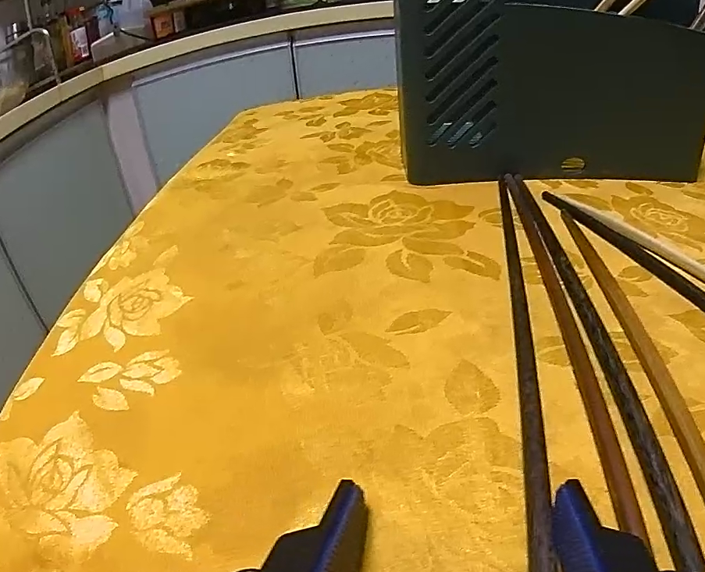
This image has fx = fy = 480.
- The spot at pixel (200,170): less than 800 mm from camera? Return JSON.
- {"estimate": true}
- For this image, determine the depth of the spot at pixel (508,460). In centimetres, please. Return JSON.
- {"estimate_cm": 12.6}
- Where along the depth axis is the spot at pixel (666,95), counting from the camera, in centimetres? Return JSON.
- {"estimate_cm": 24.2}
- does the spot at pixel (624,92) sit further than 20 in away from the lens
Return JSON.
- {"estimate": false}
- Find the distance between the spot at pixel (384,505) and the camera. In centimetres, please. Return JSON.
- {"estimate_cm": 12.2}
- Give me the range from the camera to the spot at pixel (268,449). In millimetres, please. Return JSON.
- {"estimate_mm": 145}
